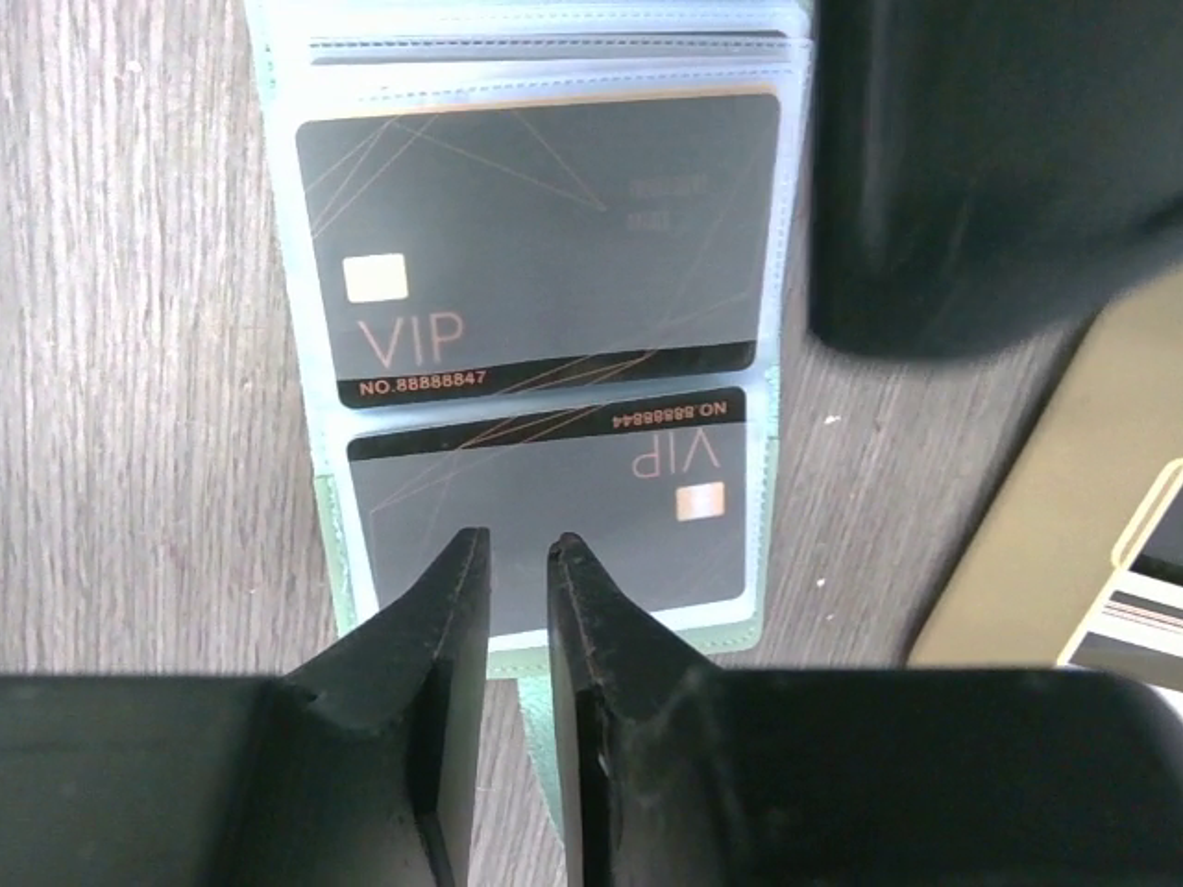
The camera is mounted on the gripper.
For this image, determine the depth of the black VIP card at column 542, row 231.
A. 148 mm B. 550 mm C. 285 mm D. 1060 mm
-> A. 148 mm
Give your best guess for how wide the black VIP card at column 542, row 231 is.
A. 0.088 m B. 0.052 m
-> B. 0.052 m
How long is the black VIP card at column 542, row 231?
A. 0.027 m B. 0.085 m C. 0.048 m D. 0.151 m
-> B. 0.085 m
